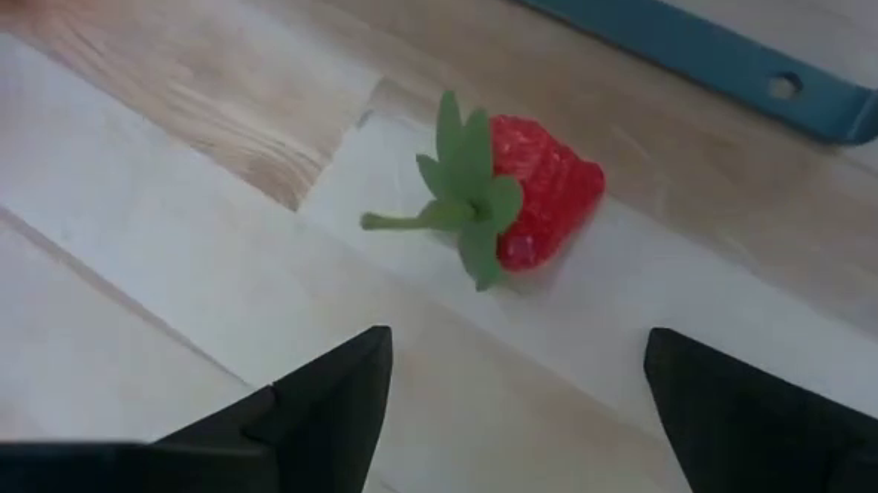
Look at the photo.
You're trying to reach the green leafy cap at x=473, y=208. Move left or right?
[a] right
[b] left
b
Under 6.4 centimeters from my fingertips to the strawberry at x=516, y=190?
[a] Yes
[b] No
a
